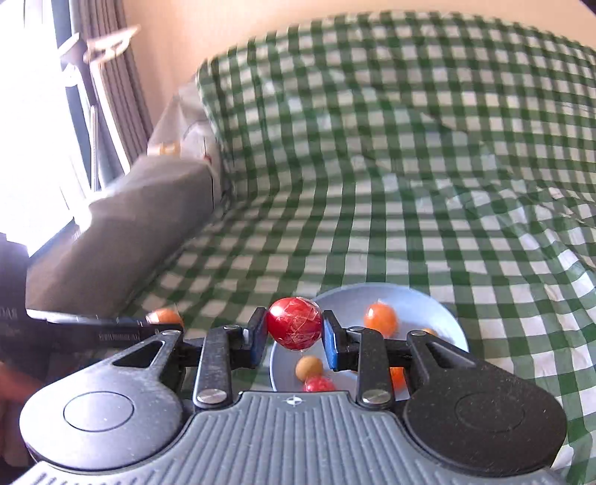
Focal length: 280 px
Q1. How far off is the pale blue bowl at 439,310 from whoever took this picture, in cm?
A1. 27.4 cm

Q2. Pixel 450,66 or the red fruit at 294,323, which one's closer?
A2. the red fruit at 294,323

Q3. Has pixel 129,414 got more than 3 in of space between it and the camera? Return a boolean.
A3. false

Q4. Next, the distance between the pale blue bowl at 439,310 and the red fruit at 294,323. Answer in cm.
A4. 21.6 cm

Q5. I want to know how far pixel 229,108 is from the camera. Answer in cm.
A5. 65.5 cm

